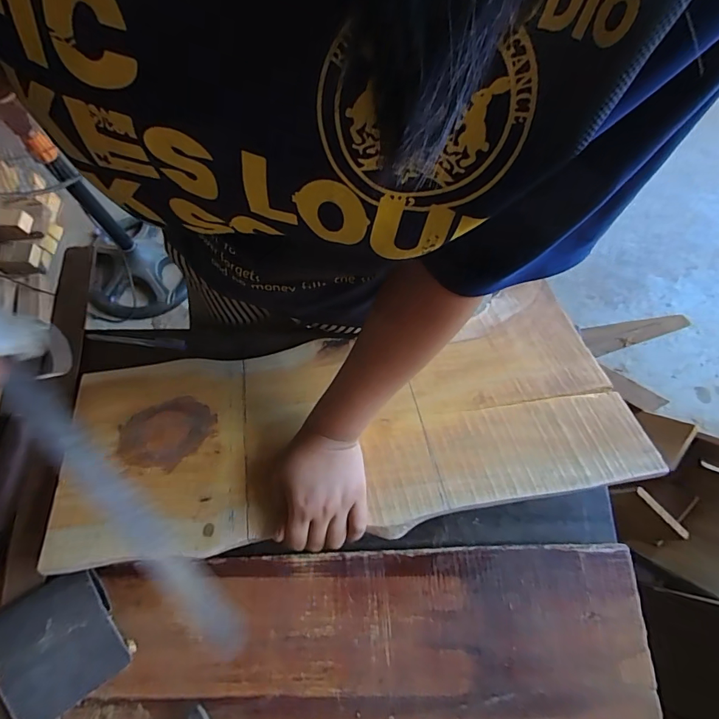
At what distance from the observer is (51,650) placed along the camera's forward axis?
41.7 centimetres

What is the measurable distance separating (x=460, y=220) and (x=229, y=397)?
0.383m

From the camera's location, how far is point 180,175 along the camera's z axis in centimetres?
22.8

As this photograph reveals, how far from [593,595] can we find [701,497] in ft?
1.670

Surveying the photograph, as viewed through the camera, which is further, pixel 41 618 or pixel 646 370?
pixel 646 370

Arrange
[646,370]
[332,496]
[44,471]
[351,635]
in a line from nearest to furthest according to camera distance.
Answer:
[332,496] → [351,635] → [44,471] → [646,370]

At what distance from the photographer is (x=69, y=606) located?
432mm

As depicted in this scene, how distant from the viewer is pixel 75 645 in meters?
0.425

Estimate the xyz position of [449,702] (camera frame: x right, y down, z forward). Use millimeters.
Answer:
(90, 343, 431)

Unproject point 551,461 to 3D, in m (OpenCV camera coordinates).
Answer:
(0.202, 0.108, 0.454)

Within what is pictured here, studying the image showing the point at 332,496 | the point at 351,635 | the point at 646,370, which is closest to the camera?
the point at 332,496

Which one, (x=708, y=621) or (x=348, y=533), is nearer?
(x=348, y=533)

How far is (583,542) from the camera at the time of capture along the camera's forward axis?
0.487 m

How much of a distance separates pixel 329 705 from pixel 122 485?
305mm

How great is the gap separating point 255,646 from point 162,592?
4.55 inches

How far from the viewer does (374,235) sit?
0.712 feet

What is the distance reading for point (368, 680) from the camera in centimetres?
43.4

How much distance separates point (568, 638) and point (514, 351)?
313mm

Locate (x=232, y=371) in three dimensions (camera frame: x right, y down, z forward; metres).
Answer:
(-0.156, 0.015, 0.529)

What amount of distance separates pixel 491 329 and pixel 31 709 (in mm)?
621

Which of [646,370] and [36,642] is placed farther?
[646,370]

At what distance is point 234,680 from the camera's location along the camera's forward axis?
17.06 inches

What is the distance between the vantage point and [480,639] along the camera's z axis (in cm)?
44.7
